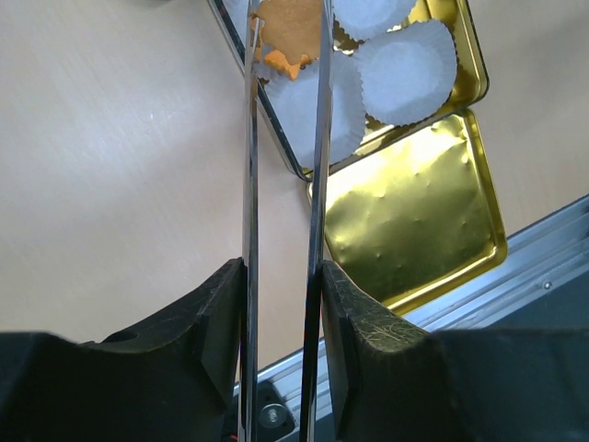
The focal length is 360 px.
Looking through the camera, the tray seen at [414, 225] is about 14 in away.
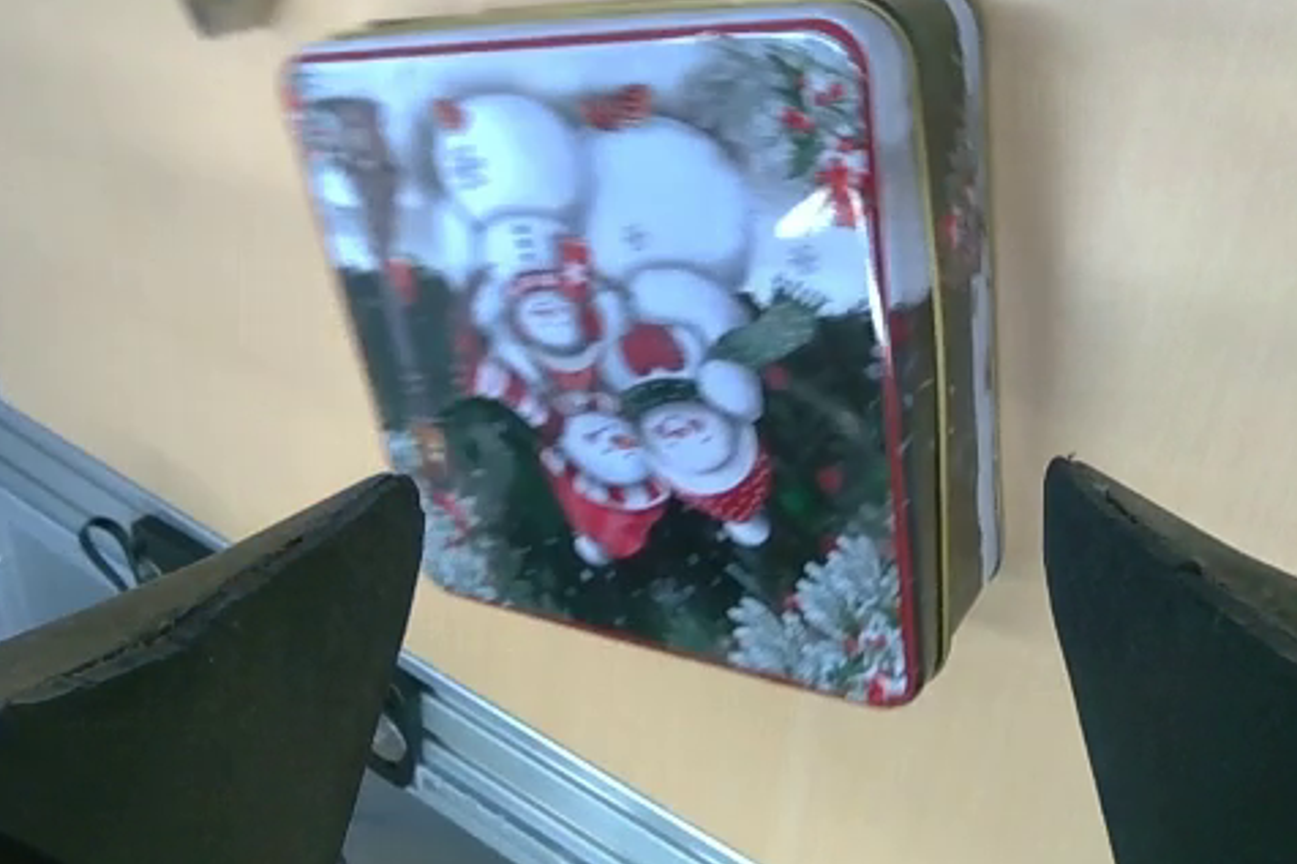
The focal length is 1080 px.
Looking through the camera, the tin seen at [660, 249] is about 9 in away.
